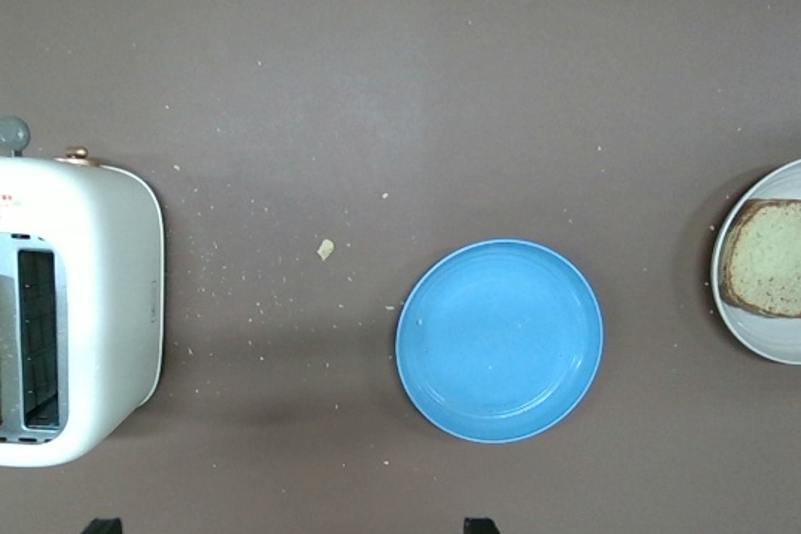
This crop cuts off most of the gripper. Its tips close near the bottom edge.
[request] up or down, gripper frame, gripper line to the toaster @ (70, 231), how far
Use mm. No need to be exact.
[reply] Estimate: 97 millimetres up.
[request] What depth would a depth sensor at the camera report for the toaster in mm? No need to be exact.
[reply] Looks like 387 millimetres.
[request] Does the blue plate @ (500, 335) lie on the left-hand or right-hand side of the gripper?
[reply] Going by the photo, right.
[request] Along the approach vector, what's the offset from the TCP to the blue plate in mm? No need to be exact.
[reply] 402 millimetres or so.
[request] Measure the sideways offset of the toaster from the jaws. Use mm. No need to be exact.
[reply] Something like 166 millimetres to the left.
